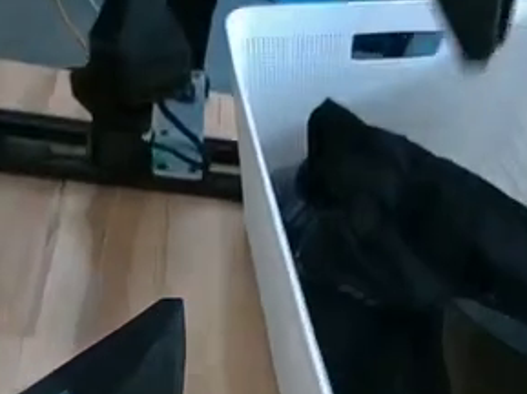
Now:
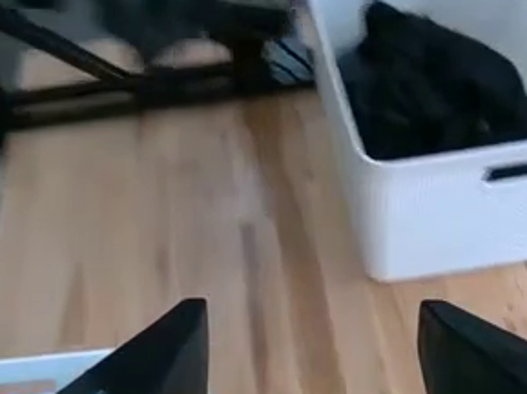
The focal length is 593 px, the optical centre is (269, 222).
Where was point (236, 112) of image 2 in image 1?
[81, 203]
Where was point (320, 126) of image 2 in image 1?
[193, 252]
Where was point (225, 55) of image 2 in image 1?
[84, 116]
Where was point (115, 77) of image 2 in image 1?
out of view
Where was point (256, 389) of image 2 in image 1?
out of view
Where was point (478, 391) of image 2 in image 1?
on the gripper
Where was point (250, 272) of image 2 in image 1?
out of view
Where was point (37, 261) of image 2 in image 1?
out of view
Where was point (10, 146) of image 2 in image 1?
out of view
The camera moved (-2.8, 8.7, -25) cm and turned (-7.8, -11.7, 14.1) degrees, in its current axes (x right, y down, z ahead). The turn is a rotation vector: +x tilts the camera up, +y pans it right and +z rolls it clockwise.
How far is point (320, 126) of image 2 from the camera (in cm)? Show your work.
In image 1: (193, 252)
Lens distortion: small
Without the rotation = (193, 252) rotated by (7.8, 11.7, -14.1) degrees = (313, 174)
Shift in y = 174 - 126 = 48 px
Pixels from centre = 174 - 222 = -48 px
Depth = (focal length * move down - pixels from centre * move ahead) / shift = (593 * 8.7 - (-48) * (-25)) / 48 = (5159.1 - 1200) / 48 = 3959.1 / 48 = 82.5 cm
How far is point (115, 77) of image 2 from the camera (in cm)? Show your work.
In image 1: out of view, so can't triangulate
Estimated depth: about 81.6 cm
